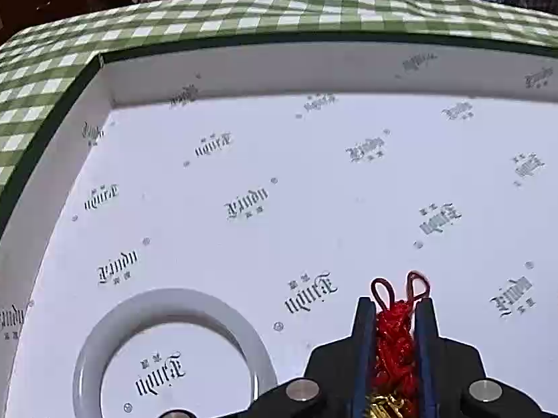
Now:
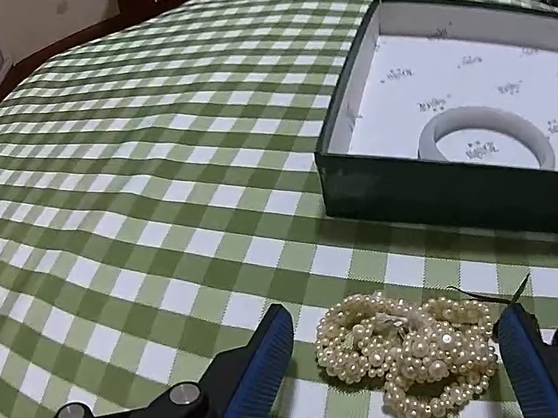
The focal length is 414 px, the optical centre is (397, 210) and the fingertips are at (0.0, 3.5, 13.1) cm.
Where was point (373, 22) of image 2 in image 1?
[84, 101]
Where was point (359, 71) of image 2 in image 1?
[37, 209]
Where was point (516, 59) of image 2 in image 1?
[297, 116]
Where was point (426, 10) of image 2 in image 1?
[167, 62]
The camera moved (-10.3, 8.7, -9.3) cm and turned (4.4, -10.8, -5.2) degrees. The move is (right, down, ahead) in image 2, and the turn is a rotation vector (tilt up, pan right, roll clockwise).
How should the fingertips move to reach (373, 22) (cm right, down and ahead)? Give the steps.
Match in image 1: (84, 101)
Lens distortion: too large to triangulate
Estimated depth ≈ 28.4 cm
Right of the camera ≈ -1.8 cm
Down from the camera ≈ -13.9 cm
From the fingertips = (right, down, depth) - fingertips = (-1.8, -13.9, 28.4) - (0.0, 3.5, 13.1) = (-1.8, -17.4, 15.3) cm
Between the fingers? no
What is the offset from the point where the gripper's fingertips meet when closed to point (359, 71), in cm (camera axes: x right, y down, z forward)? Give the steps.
Match in image 1: (37, 209)
Lens distortion: too large to triangulate
Estimated depth ≈ 23.6 cm
Right of the camera ≈ -2.2 cm
Down from the camera ≈ -8.2 cm
From the fingertips = (right, down, depth) - fingertips = (-2.2, -8.2, 23.6) - (0.0, 3.5, 13.1) = (-2.2, -11.7, 10.5) cm
Between the fingers? no
